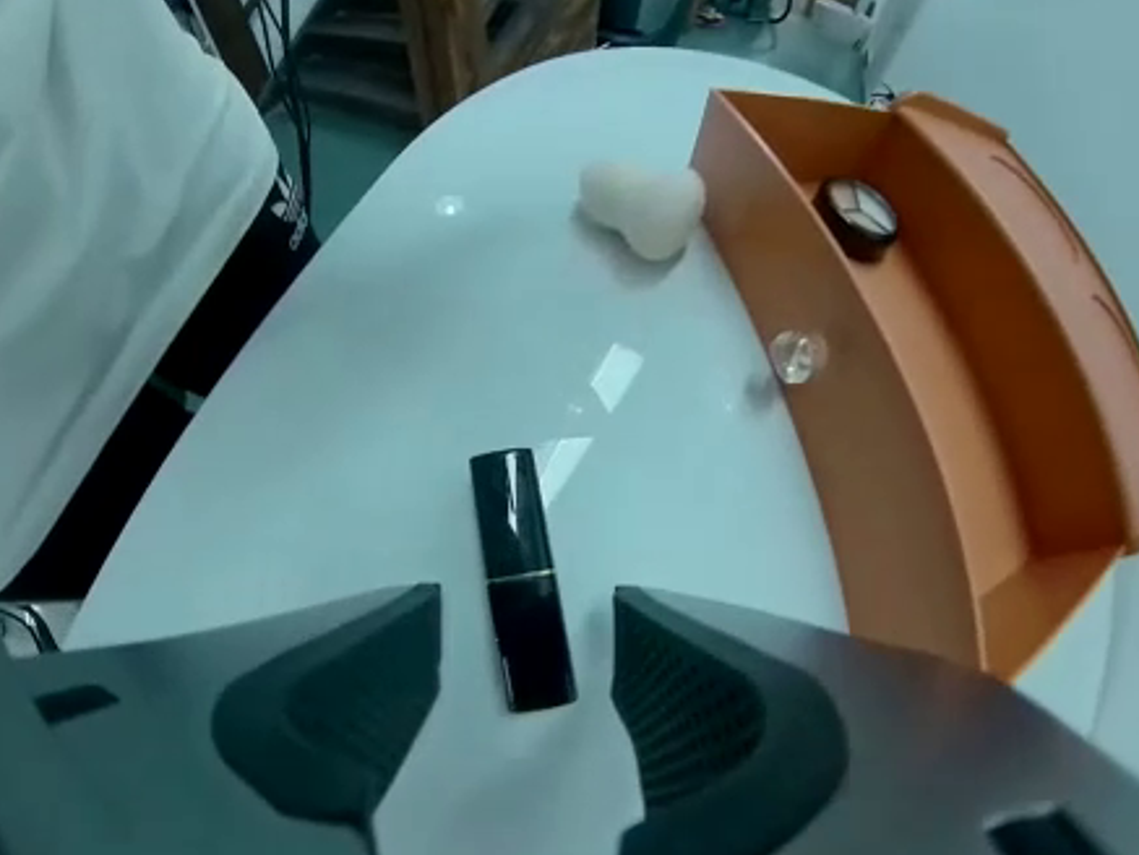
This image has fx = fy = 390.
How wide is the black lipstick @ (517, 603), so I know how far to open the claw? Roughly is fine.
Approx. 2 cm.

